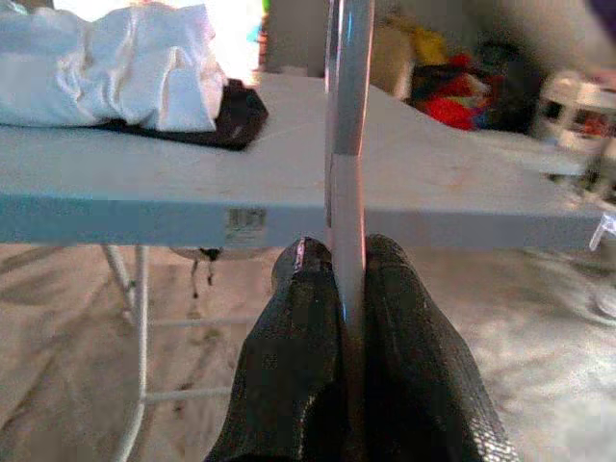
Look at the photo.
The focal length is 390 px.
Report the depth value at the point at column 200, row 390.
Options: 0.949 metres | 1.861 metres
0.949 metres
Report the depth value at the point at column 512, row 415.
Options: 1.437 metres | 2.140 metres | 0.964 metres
0.964 metres
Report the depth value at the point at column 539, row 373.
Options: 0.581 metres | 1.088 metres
1.088 metres
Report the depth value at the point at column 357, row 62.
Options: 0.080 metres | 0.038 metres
0.080 metres
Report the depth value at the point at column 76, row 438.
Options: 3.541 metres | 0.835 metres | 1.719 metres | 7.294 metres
0.835 metres
